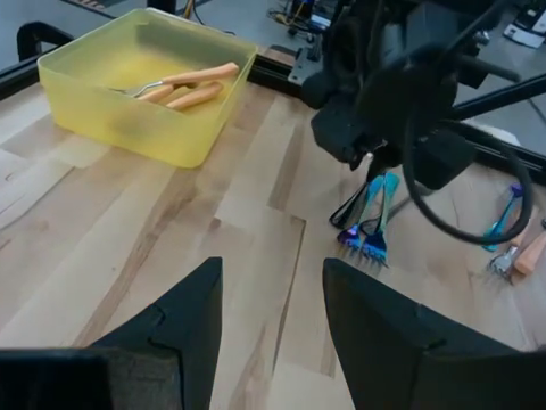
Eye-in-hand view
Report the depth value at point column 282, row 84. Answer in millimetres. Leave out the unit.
599
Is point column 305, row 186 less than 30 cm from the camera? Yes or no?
No
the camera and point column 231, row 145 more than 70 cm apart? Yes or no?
No
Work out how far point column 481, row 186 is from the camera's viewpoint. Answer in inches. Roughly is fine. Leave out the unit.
22
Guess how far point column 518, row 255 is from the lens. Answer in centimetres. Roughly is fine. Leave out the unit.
44
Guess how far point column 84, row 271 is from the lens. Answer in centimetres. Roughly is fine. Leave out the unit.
27
